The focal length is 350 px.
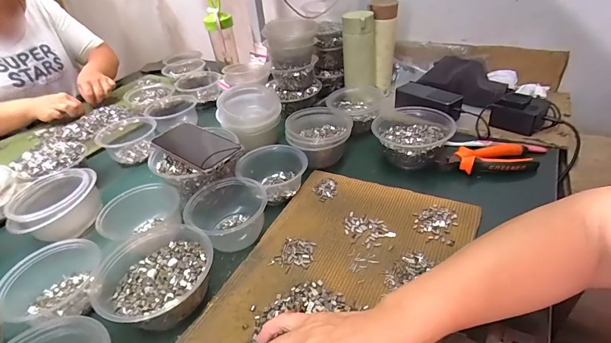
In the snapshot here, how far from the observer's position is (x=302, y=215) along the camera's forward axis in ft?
1.71

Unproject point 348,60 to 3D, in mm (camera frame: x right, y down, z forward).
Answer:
(91, -238, 744)

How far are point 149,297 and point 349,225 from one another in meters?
0.27

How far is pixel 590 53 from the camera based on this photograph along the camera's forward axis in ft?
2.22

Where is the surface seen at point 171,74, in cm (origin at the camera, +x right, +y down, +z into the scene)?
(-35.9, -26.2, 93.6)

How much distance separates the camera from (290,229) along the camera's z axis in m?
0.50

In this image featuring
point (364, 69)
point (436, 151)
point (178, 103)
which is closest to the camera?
point (436, 151)

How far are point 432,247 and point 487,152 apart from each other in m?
0.23

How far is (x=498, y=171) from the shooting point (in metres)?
0.55

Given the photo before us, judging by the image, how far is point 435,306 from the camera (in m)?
0.29

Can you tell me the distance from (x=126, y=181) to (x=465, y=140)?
0.65m

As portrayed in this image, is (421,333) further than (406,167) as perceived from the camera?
No

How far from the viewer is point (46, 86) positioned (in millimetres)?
959

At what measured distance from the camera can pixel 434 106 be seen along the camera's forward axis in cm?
64.2

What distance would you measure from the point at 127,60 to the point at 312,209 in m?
1.41

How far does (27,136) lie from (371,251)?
0.85m

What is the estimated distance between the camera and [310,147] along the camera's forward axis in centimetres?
58.3

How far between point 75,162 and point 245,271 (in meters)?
0.40

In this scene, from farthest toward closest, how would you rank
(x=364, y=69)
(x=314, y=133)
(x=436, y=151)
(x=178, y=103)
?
(x=178, y=103)
(x=364, y=69)
(x=314, y=133)
(x=436, y=151)

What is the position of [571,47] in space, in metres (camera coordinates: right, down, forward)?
(0.514, -0.240, 0.674)

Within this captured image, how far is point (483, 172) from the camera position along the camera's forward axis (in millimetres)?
553

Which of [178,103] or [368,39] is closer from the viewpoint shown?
[368,39]

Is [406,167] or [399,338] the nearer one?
[399,338]
